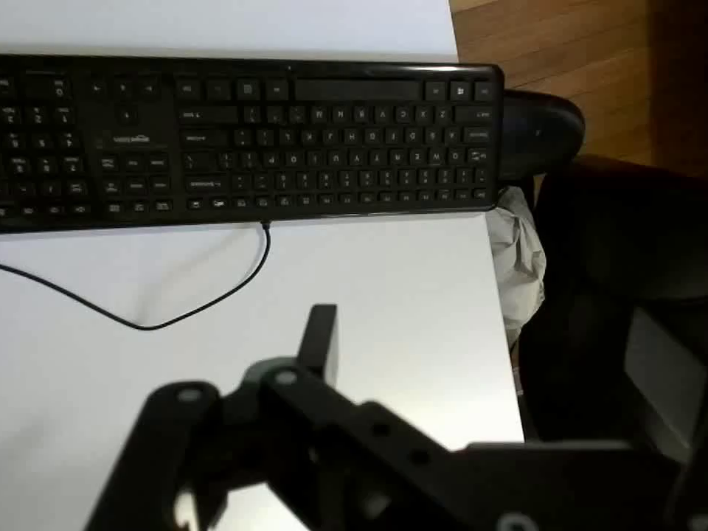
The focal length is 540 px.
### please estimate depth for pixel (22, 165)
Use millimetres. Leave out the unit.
441

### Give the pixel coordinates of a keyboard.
(227, 144)

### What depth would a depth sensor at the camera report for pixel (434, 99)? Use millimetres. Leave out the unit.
490

